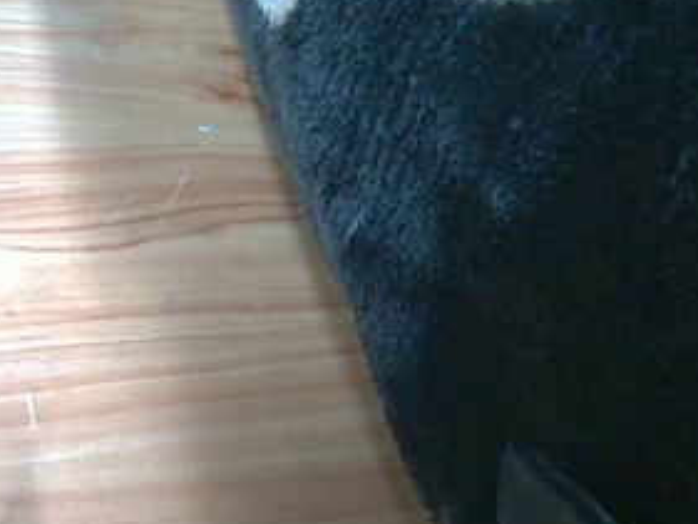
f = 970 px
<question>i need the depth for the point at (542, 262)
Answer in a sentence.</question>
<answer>Relative to the camera, the point at (542, 262) sits at a depth of 0.106m.</answer>
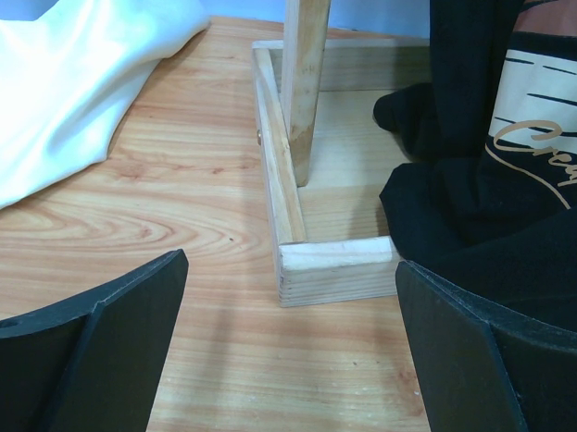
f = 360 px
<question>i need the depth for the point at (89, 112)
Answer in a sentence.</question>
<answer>Relative to the camera, the point at (89, 112) sits at a depth of 0.299m.</answer>
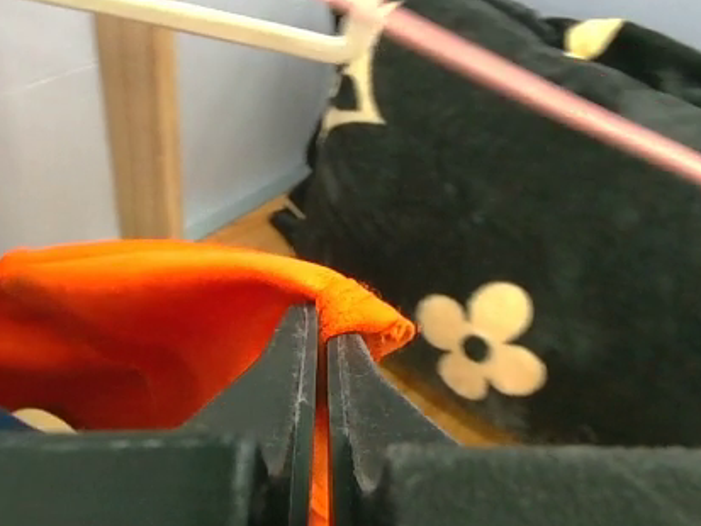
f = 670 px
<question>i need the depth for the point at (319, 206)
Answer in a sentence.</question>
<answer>Relative to the camera, the point at (319, 206) sits at a depth of 0.612m.</answer>
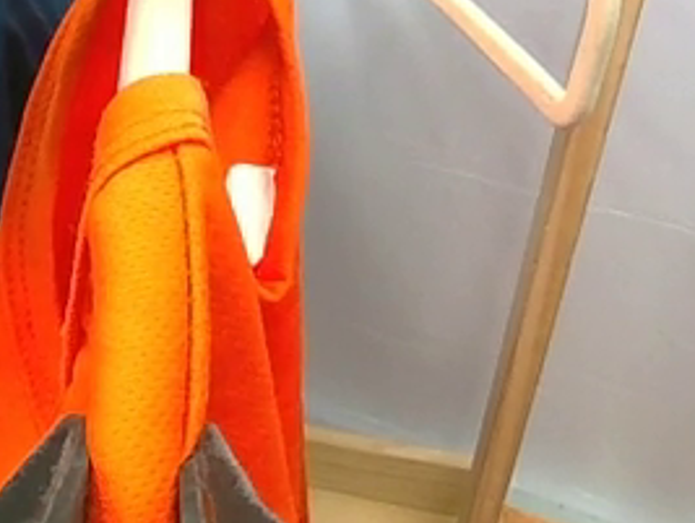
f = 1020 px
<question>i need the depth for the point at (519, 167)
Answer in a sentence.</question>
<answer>Relative to the camera, the point at (519, 167) sits at a depth of 0.693m.</answer>
